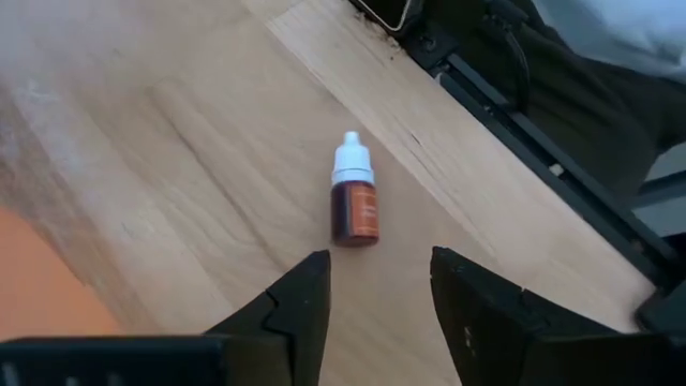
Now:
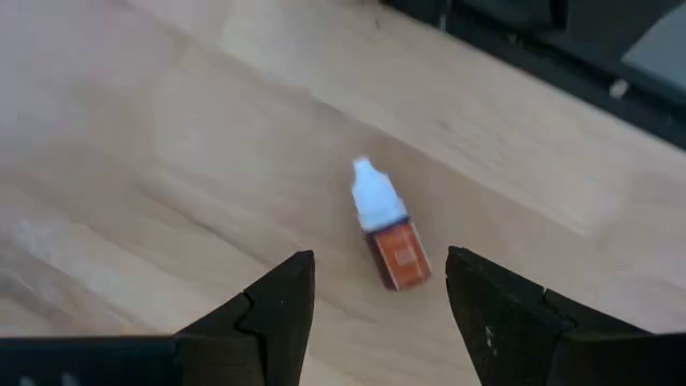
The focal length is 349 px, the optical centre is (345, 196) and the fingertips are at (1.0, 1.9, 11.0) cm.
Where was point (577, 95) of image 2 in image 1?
[522, 161]
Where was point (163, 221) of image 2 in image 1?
[154, 128]
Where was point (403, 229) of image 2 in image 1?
[370, 191]
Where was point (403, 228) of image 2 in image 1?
[370, 191]
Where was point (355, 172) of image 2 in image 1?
[344, 137]
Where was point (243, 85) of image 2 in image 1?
[273, 56]
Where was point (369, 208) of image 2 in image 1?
[345, 166]
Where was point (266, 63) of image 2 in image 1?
[296, 49]
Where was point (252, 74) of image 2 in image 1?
[283, 52]
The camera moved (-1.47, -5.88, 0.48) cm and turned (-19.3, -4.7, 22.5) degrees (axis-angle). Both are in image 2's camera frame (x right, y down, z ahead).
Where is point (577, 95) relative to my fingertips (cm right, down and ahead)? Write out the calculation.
Same point in image 1: (522, 161)
Lens distortion: small
Without the rotation = (522, 161) rotated by (19.3, 4.7, -22.5) degrees = (529, -57)
Shift in y = -57 - 95 = -152 px
Pixels from centre = -57 - 196 = -253 px
Depth = (focal length · move down - pixels from centre · move ahead) / shift = (349 · (-5.88) - (-253) · 0.48) / (-152) = (-2052.12 - (-121.44)) / (-152) = -1930.68 / (-152) = 12.7 cm
Right of the camera = (x - centre x) · depth / focal length = (577 - 345) · 12.7 / 349 = 8.4 cm
Down from the camera = (y - centre y) · depth / focal length = (95 - 196) · 12.7 / 349 = -3.7 cm
From the fingertips = (right, down, depth) - fingertips = (8.4, -3.7, 12.7) - (1.0, 1.9, 11.0) = (7.4, -5.6, 1.7) cm
Between the fingers? no
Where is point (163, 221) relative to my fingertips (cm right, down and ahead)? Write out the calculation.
Same point in image 1: (154, 128)
Lens distortion: small
Without the rotation = (154, 128) rotated by (19.3, 4.7, -22.5) degrees = (139, 84)
Shift in y = 84 - 221 = -137 px
Pixels from centre = 84 - 196 = -112 px
Depth = (focal length · move down - pixels from centre · move ahead) / shift = (349 · (-5.88) - (-112) · 0.48) / (-137) = (-2052.12 - (-53.76)) / (-137) = -1998.36 / (-137) = 14.6 cm
Right of the camera = (x - centre x) · depth / focal length = (163 - 345) · 14.6 / 349 = -7.6 cm
Down from the camera = (y - centre y) · depth / focal length = (221 - 196) · 14.6 / 349 = 1.0 cm
From the fingertips = (right, down, depth) - fingertips = (-7.6, 1.0, 14.6) - (1.0, 1.9, 11.0) = (-8.6, -0.9, 3.6) cm
Between the fingers? no
